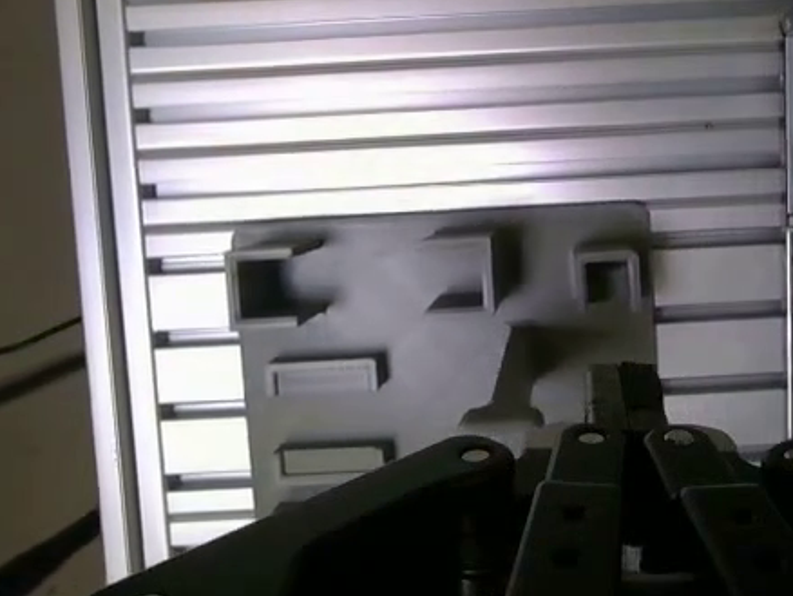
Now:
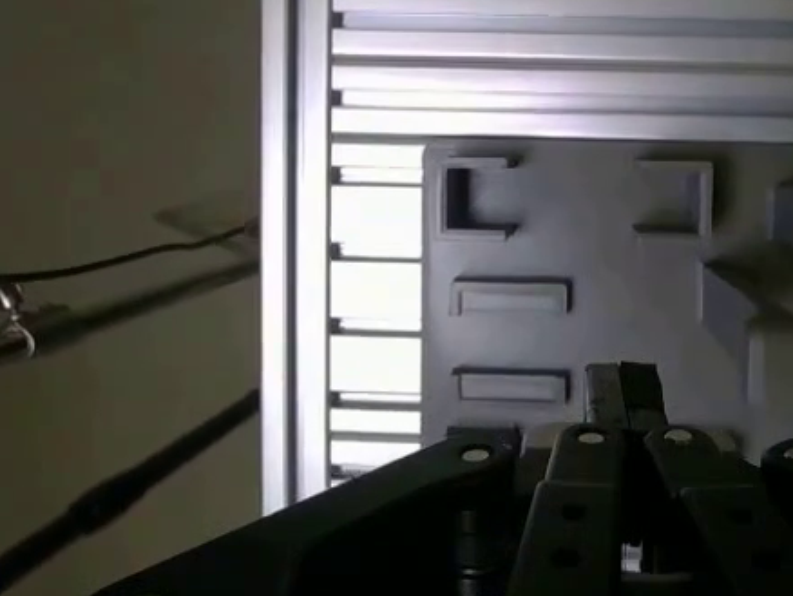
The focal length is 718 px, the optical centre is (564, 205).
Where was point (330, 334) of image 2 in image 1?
[161, 419]
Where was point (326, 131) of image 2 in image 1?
[139, 223]
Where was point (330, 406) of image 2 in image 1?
[167, 489]
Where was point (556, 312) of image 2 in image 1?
[367, 386]
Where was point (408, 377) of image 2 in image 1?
[237, 456]
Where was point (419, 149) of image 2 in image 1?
[228, 235]
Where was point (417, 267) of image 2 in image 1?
[237, 350]
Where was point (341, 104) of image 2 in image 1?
[154, 197]
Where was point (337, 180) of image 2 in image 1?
[156, 269]
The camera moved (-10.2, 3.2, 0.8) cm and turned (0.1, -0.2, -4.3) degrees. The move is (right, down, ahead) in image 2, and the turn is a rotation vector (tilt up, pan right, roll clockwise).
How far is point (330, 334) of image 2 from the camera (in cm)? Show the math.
Same point in image 1: (161, 419)
Lens distortion: small
With the camera's turn undone = (161, 419) rotated by (-0.1, 0.2, 4.3) degrees = (149, 389)
Shift in x = 149 - 330 = -181 px
Pixels from centre = 149 - 564 = -415 px
Depth = (focal length · move right - pixels from centre · move ahead) / shift = (718 · (-10.2) - (-415) · 0.8) / (-181) = (-7323.6 - (-332)) / (-181) = -6991.6 / (-181) = 38.6 cm
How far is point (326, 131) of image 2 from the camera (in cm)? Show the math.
Same point in image 1: (139, 223)
Lens distortion: small
With the camera's turn undone = (139, 223) rotated by (-0.1, 0.2, 4.3) degrees = (142, 192)
Shift in x = 142 - 326 = -184 px
Pixels from centre = 142 - 564 = -422 px
Depth = (focal length · move right - pixels from centre · move ahead) / shift = (718 · (-10.2) - (-422) · 0.8) / (-184) = (-7323.6 - (-337.6)) / (-184) = -6986 / (-184) = 38.0 cm
